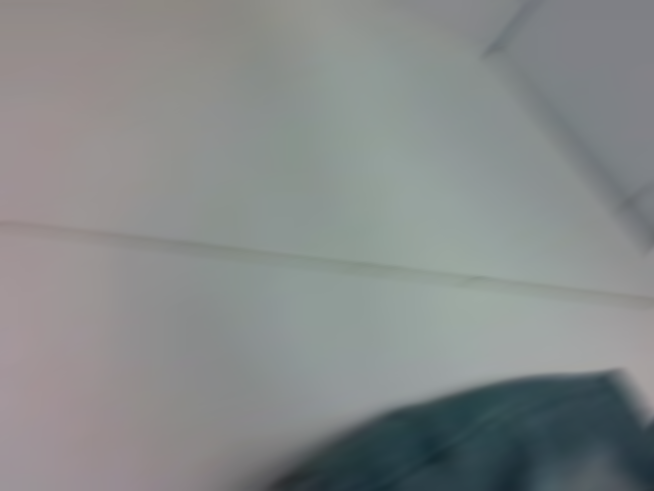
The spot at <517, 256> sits 66.2 centimeters from the camera.
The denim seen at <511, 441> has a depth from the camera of 43.3 centimeters.
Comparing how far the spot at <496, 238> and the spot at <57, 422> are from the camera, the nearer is the spot at <57, 422>.
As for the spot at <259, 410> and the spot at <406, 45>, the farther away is the spot at <406, 45>.
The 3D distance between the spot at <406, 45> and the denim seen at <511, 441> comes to 68.6 centimeters.
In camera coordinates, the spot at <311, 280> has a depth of 45.1 centimeters.
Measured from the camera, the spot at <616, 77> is 101.7 centimeters away.
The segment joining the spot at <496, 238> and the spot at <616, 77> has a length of 53.1 centimeters.
